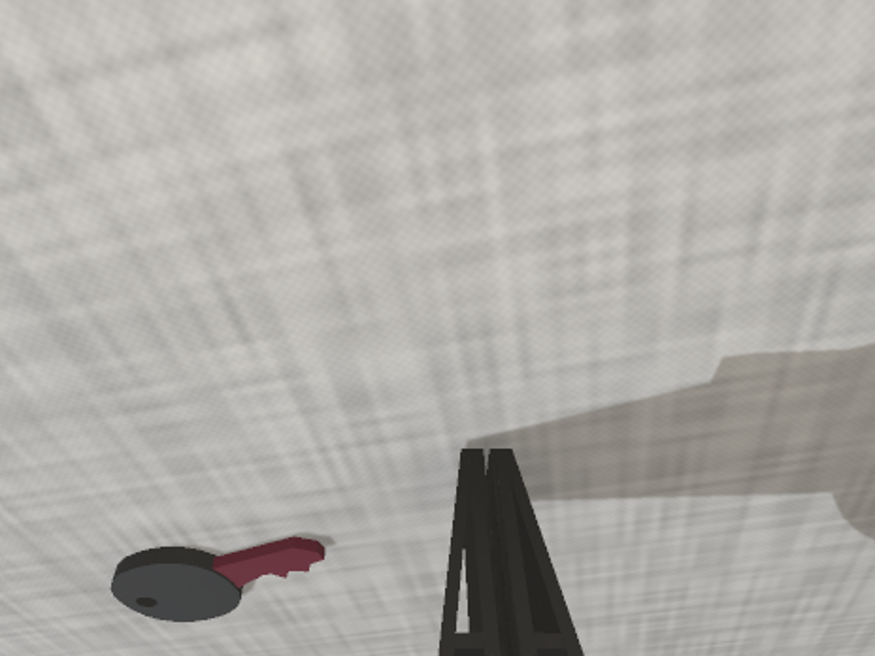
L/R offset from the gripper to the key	5 centimetres left
